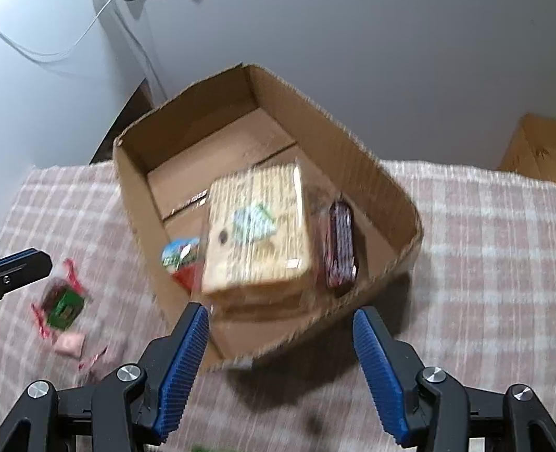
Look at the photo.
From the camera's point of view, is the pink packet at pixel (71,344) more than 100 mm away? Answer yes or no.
yes

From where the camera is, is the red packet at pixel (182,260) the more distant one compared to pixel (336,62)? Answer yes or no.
no

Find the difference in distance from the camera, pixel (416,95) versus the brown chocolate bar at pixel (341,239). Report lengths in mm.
Close to 434 mm.

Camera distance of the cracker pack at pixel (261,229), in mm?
Maybe 227 mm.

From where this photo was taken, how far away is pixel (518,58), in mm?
Roughly 466 mm from the viewpoint.

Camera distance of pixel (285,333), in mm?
About 225 mm from the camera.

